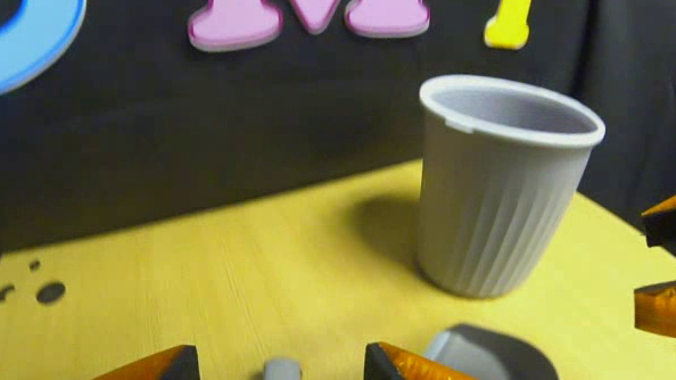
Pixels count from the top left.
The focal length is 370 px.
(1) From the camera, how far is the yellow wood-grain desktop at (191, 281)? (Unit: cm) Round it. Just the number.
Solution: 44
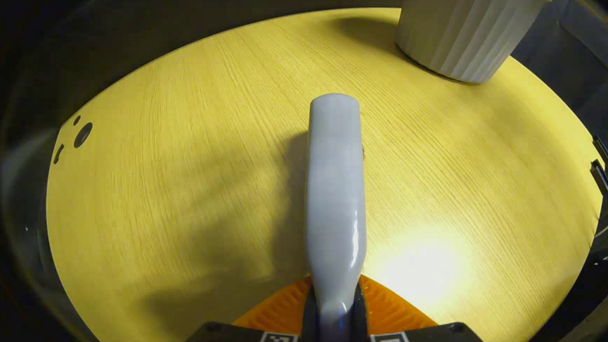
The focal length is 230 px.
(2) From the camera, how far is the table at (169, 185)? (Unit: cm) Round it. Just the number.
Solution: 19
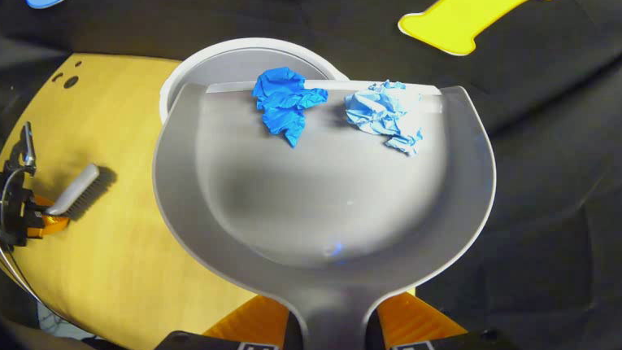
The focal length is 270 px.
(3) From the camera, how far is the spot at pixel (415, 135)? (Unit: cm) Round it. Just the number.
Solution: 17
